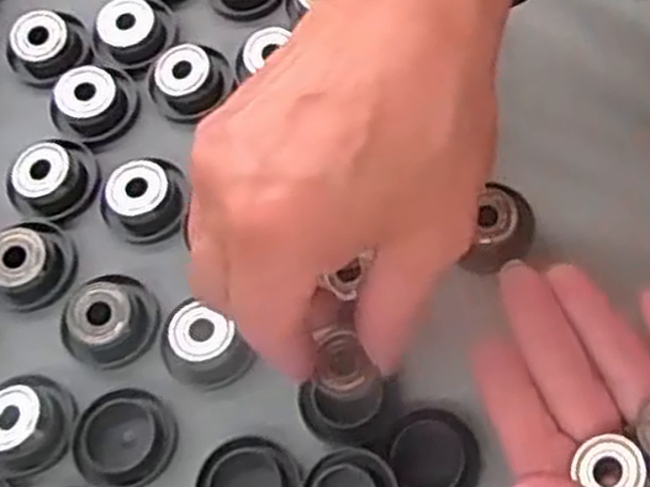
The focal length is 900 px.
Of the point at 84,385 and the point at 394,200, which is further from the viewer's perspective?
the point at 84,385

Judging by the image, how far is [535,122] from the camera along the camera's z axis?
12.89 inches

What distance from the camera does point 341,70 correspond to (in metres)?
0.22

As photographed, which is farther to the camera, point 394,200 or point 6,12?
point 6,12

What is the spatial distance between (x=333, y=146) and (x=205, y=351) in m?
0.11

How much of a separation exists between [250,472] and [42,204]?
0.13 m

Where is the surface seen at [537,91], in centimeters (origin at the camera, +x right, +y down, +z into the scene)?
(8.0, -5.7, 33.0)

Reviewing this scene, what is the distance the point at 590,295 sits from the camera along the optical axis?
0.27m

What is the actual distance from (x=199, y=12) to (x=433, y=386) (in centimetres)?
18.1

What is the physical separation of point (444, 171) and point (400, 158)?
0.01m

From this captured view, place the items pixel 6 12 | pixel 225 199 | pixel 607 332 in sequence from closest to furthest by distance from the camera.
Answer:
pixel 225 199 → pixel 607 332 → pixel 6 12

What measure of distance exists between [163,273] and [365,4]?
0.474 feet

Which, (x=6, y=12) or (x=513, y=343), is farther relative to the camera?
(x=6, y=12)

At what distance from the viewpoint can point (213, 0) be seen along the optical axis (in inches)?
14.59

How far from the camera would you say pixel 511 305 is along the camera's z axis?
278mm

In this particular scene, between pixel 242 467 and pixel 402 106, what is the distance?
143 millimetres

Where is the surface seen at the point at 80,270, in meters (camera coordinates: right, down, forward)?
(-0.086, 0.009, 0.339)

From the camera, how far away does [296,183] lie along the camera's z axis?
0.21m

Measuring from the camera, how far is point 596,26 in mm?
340

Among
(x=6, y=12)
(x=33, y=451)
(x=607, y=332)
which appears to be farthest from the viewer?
(x=6, y=12)

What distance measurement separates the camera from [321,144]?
8.52 inches

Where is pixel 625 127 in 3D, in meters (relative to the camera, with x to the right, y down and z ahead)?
(0.112, -0.043, 0.324)

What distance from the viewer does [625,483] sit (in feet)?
0.80
